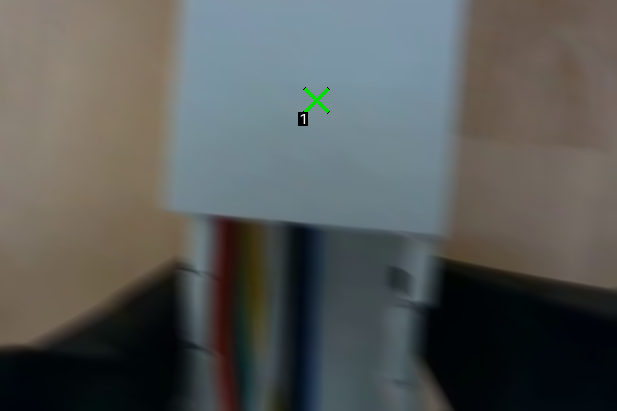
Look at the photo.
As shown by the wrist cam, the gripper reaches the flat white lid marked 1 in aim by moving up.
